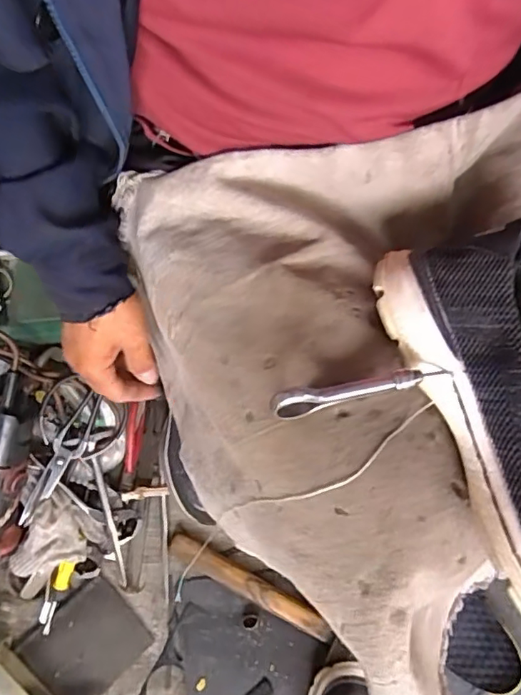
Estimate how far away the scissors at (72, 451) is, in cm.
67.9
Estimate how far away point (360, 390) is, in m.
0.305
